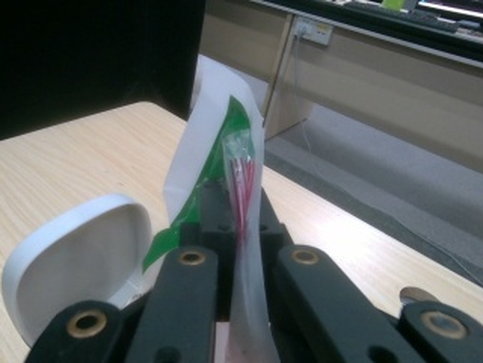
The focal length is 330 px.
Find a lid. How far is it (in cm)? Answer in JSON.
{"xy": [79, 262], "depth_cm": 15.2}
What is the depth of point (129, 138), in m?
0.542
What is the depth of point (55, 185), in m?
0.425
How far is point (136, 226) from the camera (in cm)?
17.8
